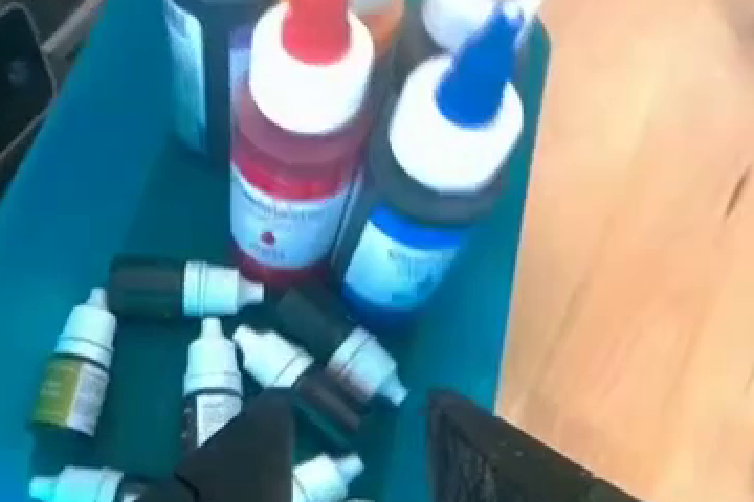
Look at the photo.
To move the view from the small bottle seen at (70, 400) over to the red bottle seen at (302, 118), should the camera pan right or left?
A. right
B. left
A
If the picture were mirrored horizontally, on which side of the red bottle seen at (302, 118) would the small bottle seen at (70, 400) show up, left or right?
A. left
B. right
B
With the camera held level facing south, which way from centre lies the teal tray seen at (112, 187), west or east?
A. west
B. east
B
After turning the picture upside down, would the red bottle seen at (302, 118) end up nearer the bottom edge than the small bottle seen at (70, 400)?
A. no
B. yes
B
